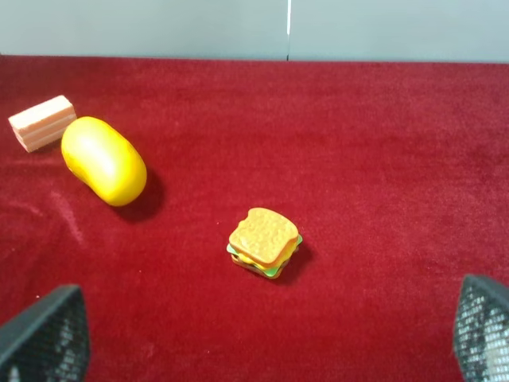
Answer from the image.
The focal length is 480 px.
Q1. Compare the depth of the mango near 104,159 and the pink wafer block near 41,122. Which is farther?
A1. the pink wafer block

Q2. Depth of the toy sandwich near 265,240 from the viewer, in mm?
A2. 426 millimeters

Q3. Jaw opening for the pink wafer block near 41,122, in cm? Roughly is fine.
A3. 4 centimeters

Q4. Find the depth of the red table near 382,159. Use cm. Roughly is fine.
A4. 53 centimeters

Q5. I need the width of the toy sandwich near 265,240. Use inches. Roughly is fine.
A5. 2 inches

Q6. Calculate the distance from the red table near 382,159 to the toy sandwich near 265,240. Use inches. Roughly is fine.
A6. 7 inches

